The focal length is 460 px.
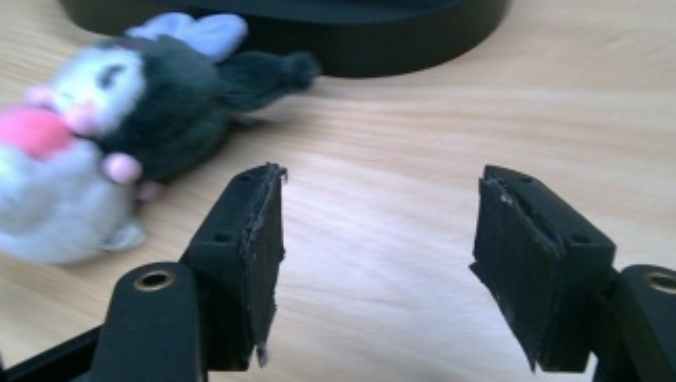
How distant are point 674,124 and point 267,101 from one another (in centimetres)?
16.0

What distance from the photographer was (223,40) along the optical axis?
17.7 cm

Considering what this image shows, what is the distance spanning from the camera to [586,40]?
0.211 meters

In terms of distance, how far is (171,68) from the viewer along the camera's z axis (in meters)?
0.159

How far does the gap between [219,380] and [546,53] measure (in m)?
0.193

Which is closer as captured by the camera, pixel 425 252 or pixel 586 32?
pixel 425 252

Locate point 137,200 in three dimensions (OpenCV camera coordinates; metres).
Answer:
(-0.080, 0.004, 0.182)

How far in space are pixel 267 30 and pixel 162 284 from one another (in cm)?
16.3

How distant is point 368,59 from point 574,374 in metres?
0.146

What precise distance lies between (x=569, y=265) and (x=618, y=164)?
11.8 centimetres

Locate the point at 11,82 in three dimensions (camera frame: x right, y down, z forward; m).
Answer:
(-0.180, -0.060, 0.251)

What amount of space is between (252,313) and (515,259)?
50 mm

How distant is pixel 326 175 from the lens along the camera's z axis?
18.1cm

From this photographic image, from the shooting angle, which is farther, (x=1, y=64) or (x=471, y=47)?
(x=1, y=64)

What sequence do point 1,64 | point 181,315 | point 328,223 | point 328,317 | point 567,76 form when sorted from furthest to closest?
point 1,64, point 567,76, point 328,223, point 328,317, point 181,315

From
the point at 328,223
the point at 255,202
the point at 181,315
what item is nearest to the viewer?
the point at 181,315

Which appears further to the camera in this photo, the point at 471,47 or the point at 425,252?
the point at 471,47

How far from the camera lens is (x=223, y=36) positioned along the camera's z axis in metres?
0.178

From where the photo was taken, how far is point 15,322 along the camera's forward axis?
16.0cm

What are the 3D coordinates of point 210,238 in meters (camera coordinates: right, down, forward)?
(-0.021, 0.008, 0.074)

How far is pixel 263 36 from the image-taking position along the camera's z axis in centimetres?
21.0

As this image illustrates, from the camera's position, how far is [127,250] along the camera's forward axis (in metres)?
0.172

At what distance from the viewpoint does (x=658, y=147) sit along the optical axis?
0.554 feet
